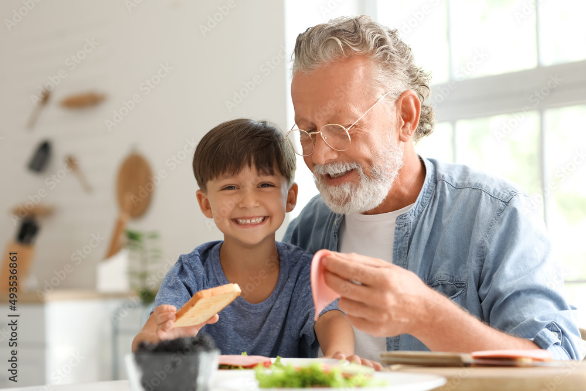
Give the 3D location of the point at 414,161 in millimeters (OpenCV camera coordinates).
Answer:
(391, -110, 1784)

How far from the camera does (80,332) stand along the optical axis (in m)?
3.35

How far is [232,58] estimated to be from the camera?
304 cm

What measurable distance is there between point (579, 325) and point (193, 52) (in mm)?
2503

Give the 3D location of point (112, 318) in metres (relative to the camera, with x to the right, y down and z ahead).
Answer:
(-1.14, 0.77, 3.49)

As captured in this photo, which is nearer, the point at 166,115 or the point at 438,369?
the point at 438,369

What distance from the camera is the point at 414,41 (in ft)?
9.30

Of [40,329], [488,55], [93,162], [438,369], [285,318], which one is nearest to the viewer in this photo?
[438,369]

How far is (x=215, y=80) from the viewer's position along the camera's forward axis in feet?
10.2

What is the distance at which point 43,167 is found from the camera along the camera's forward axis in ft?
13.4

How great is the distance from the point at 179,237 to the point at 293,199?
5.77ft

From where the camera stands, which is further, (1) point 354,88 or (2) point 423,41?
(2) point 423,41

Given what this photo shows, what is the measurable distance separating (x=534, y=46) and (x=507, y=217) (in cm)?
135

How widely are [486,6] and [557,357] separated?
1917mm

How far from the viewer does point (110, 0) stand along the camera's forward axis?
3682mm

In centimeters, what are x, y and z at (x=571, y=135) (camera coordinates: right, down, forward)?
(121, -26, 240)

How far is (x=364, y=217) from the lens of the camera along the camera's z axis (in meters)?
1.76

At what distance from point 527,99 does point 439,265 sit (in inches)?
51.2

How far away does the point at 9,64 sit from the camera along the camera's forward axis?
14.0 feet

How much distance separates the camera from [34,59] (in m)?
4.16

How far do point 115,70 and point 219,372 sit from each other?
3202mm

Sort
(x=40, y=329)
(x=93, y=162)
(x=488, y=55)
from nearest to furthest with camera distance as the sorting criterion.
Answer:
(x=488, y=55) → (x=40, y=329) → (x=93, y=162)

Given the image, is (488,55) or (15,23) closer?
(488,55)
